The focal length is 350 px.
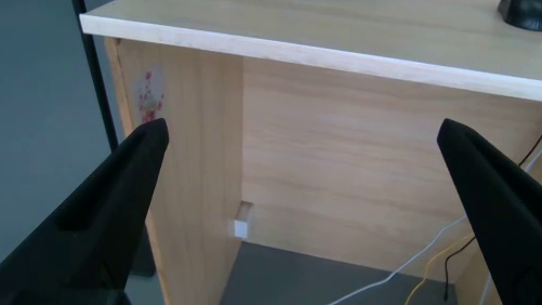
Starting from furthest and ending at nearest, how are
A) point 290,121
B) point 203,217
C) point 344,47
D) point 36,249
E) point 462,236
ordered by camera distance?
1. point 462,236
2. point 290,121
3. point 203,217
4. point 344,47
5. point 36,249

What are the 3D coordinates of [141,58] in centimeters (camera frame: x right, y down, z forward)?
(-13.9, -9.9, 36.9)

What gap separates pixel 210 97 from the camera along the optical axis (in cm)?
59.3

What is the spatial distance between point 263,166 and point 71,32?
1.789 meters

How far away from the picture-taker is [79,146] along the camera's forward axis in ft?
4.923

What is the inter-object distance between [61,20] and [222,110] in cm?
205.5

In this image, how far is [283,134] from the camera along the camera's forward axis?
2.780 ft

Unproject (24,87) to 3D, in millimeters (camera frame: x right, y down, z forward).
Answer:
(-1243, -329, 1745)

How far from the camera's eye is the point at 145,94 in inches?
15.43

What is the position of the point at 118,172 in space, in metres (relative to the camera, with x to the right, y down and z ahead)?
(-0.044, 0.006, 0.101)

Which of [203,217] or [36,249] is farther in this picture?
[203,217]

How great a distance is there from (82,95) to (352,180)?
1.433 m

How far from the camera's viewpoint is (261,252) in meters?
1.107

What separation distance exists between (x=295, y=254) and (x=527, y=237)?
42.00 inches

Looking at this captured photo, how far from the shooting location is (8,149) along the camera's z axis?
58.40 inches

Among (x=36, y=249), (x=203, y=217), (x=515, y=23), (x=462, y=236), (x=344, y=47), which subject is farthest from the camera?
(x=462, y=236)

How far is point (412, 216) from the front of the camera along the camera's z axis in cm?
94.0

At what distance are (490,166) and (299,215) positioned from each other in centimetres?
93.3

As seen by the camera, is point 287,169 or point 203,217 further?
point 287,169

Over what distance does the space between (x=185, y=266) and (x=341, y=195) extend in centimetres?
46.7

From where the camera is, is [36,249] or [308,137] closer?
[36,249]

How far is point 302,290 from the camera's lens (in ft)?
3.388

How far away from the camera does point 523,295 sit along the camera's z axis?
83 mm
